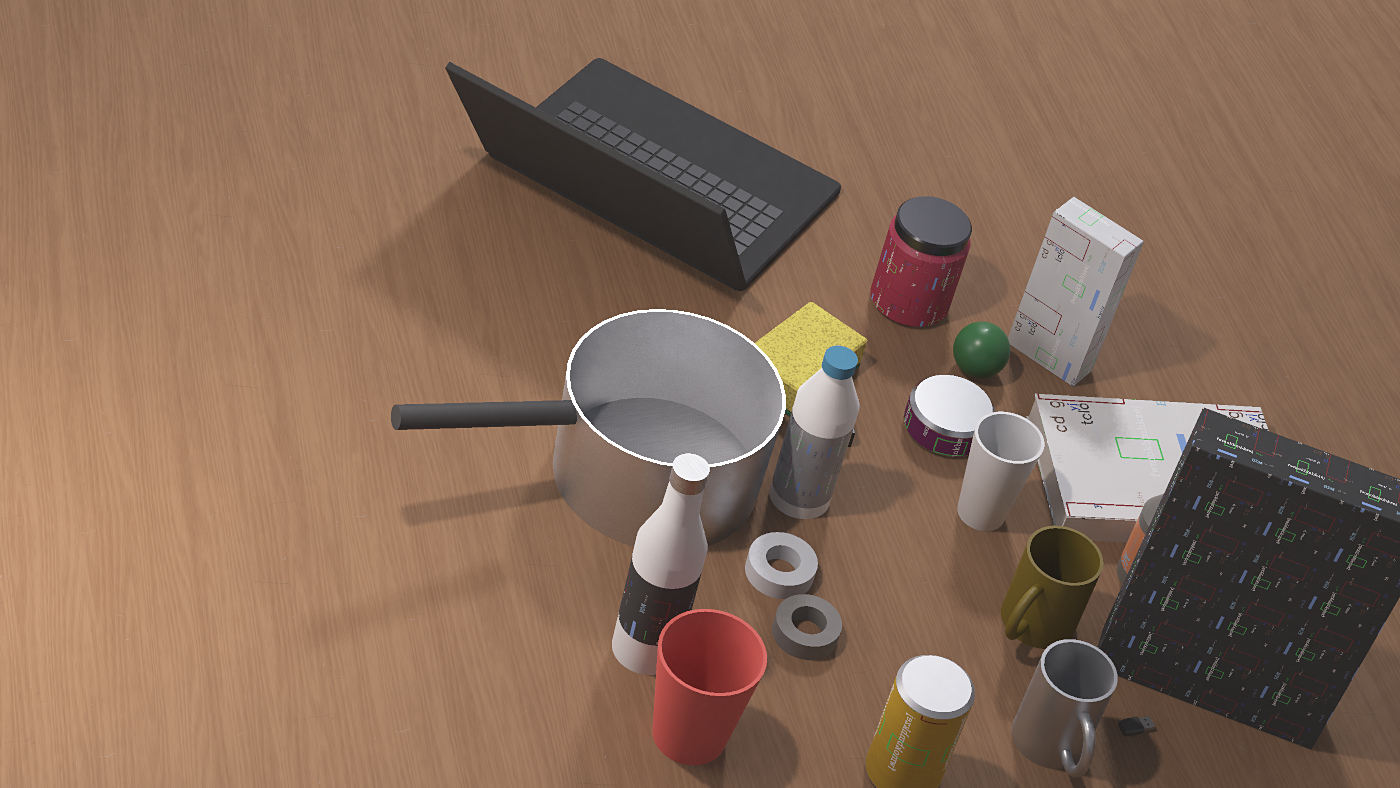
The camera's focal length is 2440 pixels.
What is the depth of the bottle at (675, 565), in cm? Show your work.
Real span ≈ 5.9 cm
Edges: (632, 555), (701, 572)
Span in pixels = √((701 - 632)² + (572 - 555)²) = 71 px
Depth = focal length · real span / span in pixels = 2440 · 5.9 / 71 = 202.8 cm
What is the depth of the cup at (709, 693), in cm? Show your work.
Real span ≈ 13.0 cm
Edges: (705, 763), (715, 610)
Span in pixels = √((715 - 705)² + (763 - 610)²) = 153 px
Depth = focal length · real span / span in pixels = 2440 · 13.0 / 153 = 207.3 cm
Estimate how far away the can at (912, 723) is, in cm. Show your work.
Real span ≈ 6.4 cm
Edges: (883, 712), (957, 740)
Span in pixels = √((957 - 883)² + (740 - 712)²) = 79 px
Depth = focal length · real span / span in pixels = 2440 · 6.4 / 79 = 197.7 cm
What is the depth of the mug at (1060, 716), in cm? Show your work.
Real span ≈ 11.3 cm
Edges: (1044, 766), (1086, 642)
Span in pixels = √((1086 - 1044)² + (766 - 642)²) = 131 px
Depth = focal length · real span / span in pixels = 2440 · 11.3 / 131 = 210.5 cm
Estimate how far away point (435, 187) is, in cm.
250.2
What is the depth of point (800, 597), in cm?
216.9
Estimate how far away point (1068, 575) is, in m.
2.221
